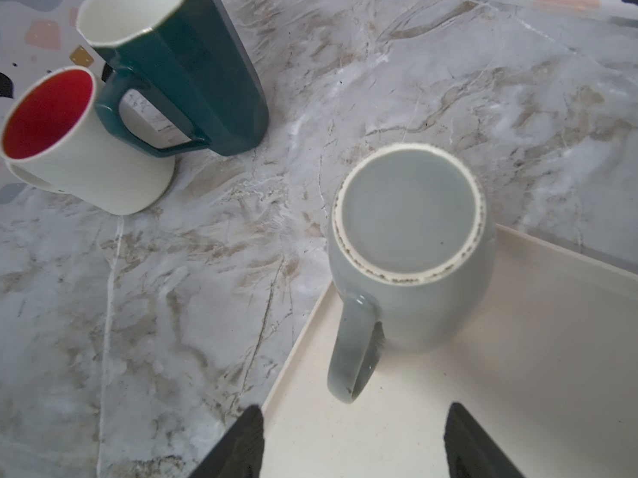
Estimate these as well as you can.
If the lens is focused on the white mug @ (58,148), should I tell the photographer to turn the focus farther or nearer to sharpen the pale grey mug @ (411,237)?
[A] farther
[B] nearer
[B] nearer
If the white mug @ (58,148) is towed to the left on screen, is it being pulled toward the pale grey mug @ (411,237)?
[A] no
[B] yes
[A] no
If a robot wrongly reported which side of the white mug @ (58,148) the pale grey mug @ (411,237) is on, what did it report, left or right?
[A] left
[B] right
[A] left
If a sensor reports each object's distance from the lens in meters, which reading would be lower, the white mug @ (58,148) or the pale grey mug @ (411,237)?
[A] the pale grey mug
[B] the white mug
[A] the pale grey mug
